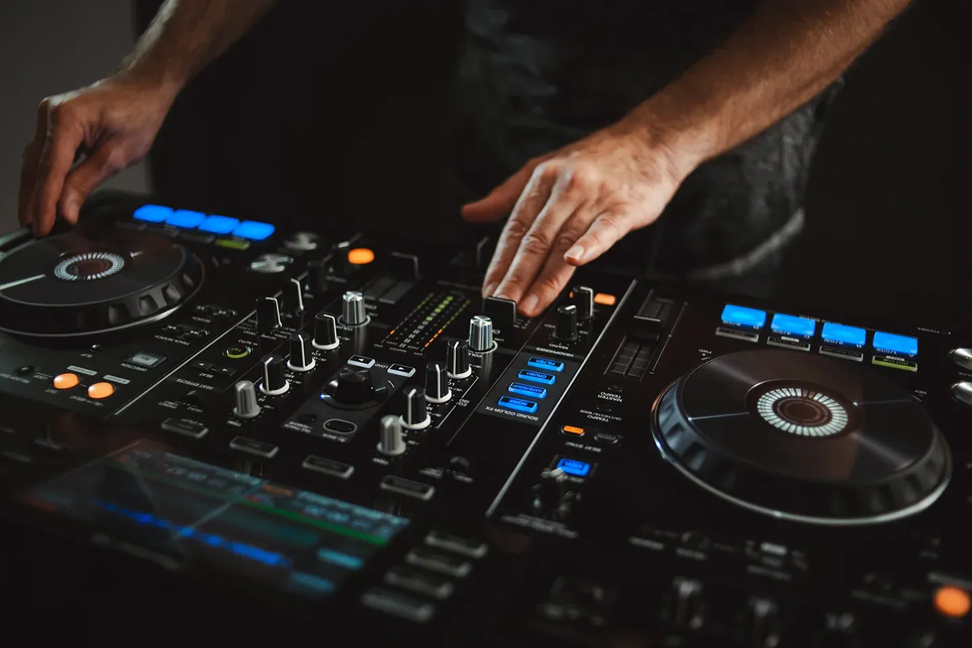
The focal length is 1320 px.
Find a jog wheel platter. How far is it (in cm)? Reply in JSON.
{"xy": [804, 437], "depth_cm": 76.5}
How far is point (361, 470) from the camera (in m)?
0.769
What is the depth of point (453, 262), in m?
1.000
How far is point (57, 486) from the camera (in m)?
0.751
